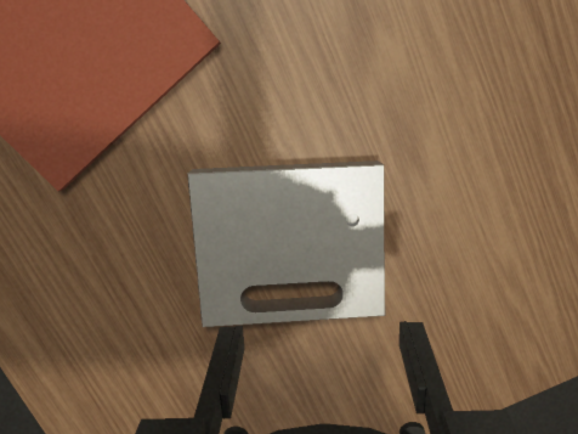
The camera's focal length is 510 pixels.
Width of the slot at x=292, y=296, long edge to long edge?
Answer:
roughly 0.013 metres
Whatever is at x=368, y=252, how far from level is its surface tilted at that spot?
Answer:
roughly 0 degrees
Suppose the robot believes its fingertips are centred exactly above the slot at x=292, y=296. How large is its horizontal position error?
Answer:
roughly 0.017 metres
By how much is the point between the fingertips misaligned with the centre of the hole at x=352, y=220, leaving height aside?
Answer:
roughly 0.029 metres
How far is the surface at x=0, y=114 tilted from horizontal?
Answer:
roughly 0 degrees
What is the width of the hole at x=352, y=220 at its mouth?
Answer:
roughly 0.006 metres
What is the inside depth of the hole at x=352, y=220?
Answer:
roughly 0.005 metres
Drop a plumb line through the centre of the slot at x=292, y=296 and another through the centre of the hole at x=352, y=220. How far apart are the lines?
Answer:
roughly 0.045 metres
